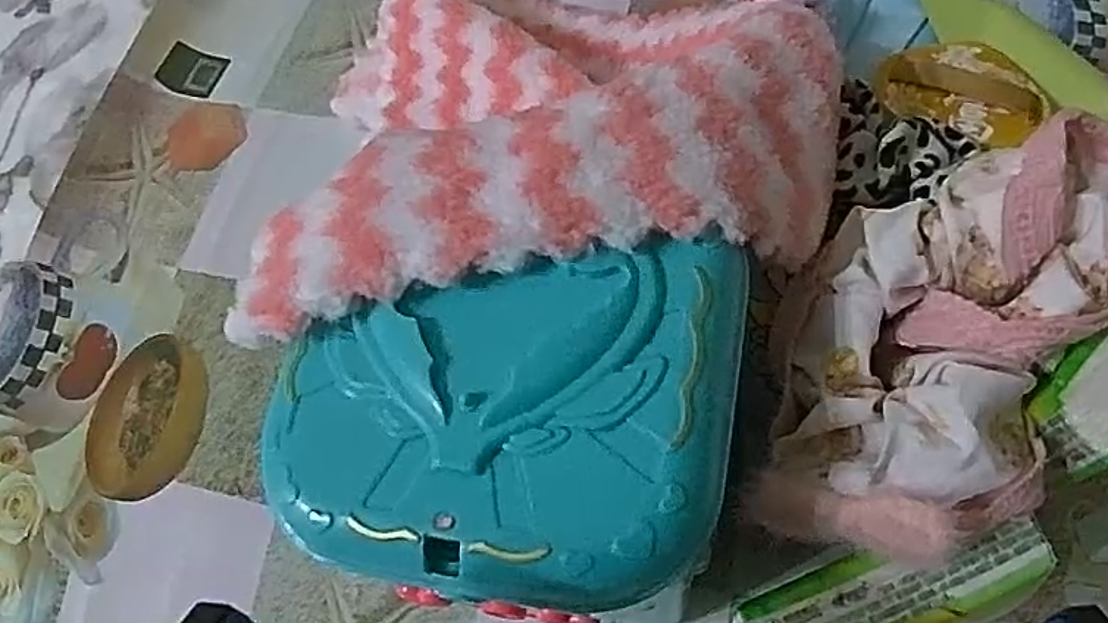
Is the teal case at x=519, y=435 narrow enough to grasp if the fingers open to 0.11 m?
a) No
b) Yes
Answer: b) Yes
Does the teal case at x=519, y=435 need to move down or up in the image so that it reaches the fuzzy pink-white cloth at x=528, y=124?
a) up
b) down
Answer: a) up
